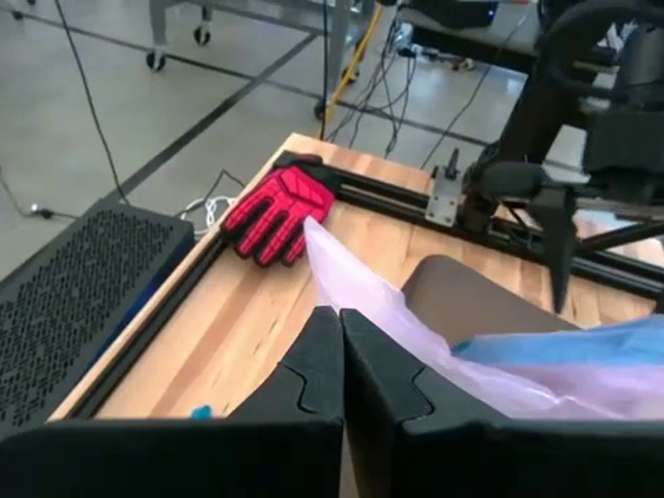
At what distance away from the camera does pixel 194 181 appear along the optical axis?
2.15 metres

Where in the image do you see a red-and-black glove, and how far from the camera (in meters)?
(281,212), 0.686 meters

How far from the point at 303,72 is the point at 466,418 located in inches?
137.08

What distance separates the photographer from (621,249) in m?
0.84

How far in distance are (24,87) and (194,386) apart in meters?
2.90

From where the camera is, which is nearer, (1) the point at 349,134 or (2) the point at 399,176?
(2) the point at 399,176

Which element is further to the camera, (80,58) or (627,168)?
(80,58)

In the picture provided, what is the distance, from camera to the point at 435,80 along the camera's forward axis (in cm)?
338.7

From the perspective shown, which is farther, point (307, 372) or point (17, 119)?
point (17, 119)

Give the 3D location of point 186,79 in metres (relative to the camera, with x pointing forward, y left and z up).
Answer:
(2.941, 0.979, 1.133)

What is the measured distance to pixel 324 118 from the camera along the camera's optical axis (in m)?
2.59

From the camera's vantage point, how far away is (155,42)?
2.97 metres

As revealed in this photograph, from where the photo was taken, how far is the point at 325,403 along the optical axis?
61 mm

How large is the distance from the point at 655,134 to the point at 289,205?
0.50m

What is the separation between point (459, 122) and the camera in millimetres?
2976

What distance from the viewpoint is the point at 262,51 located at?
345.6 centimetres

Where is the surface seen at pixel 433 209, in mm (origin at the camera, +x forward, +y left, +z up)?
(827, -183, 71)

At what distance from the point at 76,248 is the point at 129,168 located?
1377mm
